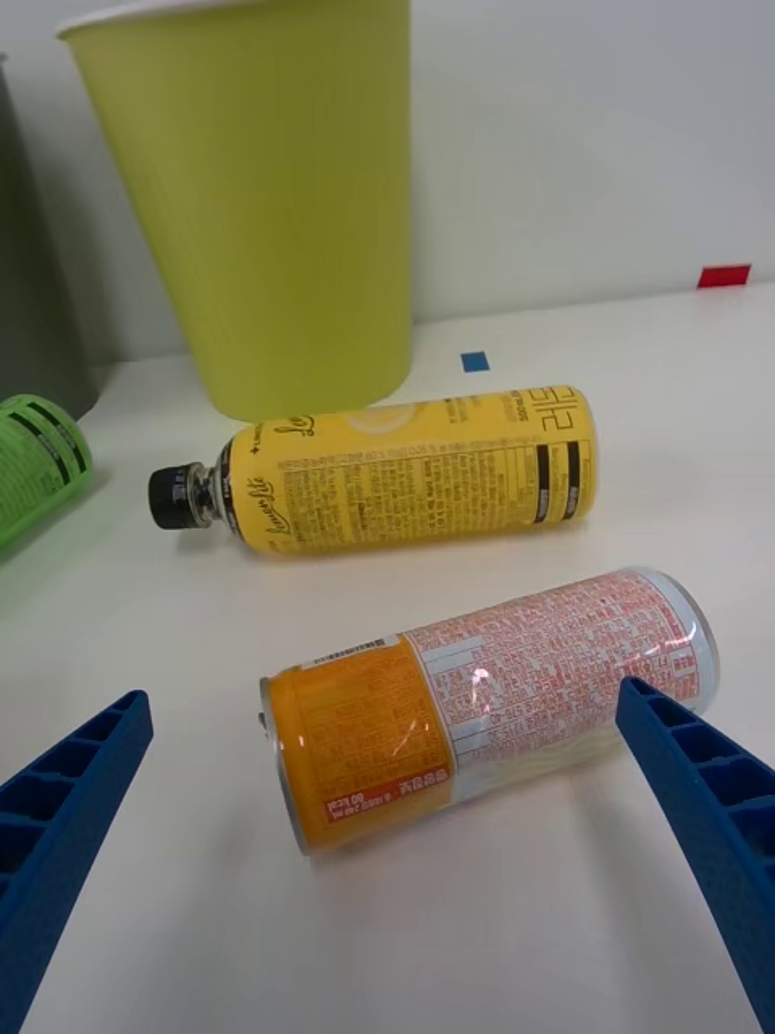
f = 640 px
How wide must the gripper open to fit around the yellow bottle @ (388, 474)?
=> 2.8 inches
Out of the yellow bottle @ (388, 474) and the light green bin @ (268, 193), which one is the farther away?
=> the light green bin
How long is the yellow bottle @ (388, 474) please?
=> 8.1 inches
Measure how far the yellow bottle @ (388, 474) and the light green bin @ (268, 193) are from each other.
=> 7.3 inches
